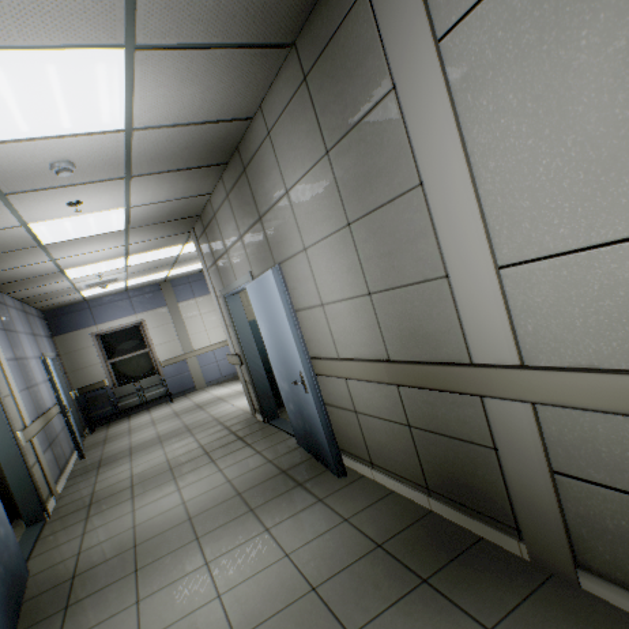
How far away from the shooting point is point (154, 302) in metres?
12.9

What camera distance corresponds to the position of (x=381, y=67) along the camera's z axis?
2210mm

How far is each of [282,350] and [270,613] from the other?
238 centimetres

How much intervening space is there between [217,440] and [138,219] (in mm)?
3397

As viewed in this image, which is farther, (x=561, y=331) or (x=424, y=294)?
(x=424, y=294)

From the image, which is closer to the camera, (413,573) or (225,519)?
(413,573)

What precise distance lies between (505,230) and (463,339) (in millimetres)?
654

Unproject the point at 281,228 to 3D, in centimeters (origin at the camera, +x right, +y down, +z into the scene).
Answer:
(-28, -78, 402)

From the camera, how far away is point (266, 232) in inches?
173

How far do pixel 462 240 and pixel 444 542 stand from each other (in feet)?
6.24

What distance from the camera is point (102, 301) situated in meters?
12.4

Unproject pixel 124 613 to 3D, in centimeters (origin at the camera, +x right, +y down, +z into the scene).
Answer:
(-131, 209, 311)

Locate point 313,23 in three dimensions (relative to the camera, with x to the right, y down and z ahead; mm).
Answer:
(9, -1708, 2631)

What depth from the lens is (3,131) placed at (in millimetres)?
3001

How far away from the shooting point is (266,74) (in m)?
3.14

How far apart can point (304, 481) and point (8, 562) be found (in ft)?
8.13

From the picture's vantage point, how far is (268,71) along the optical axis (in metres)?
3.12

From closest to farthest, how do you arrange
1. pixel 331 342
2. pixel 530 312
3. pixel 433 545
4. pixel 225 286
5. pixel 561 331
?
pixel 561 331 < pixel 530 312 < pixel 433 545 < pixel 331 342 < pixel 225 286

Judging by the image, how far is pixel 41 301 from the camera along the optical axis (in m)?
10.2

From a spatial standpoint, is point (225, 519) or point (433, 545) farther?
point (225, 519)

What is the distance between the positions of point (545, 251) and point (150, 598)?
3.45 meters

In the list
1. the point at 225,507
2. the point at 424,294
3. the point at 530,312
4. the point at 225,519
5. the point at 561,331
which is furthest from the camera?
the point at 225,507

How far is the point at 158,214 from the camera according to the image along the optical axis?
591cm
